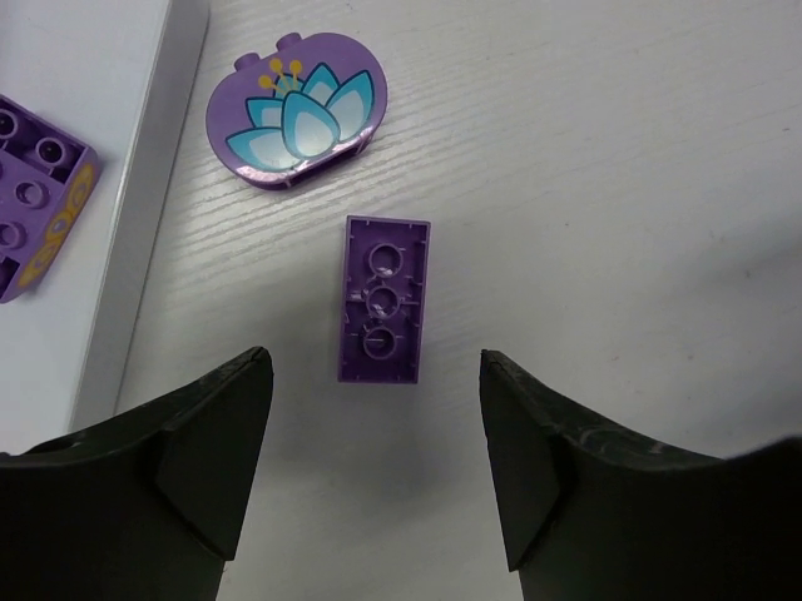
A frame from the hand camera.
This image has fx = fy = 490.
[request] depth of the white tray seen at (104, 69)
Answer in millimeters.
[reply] 180 millimeters
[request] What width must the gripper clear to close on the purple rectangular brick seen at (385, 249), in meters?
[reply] 0.030 meters
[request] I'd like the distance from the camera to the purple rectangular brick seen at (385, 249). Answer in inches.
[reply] 7.4 inches
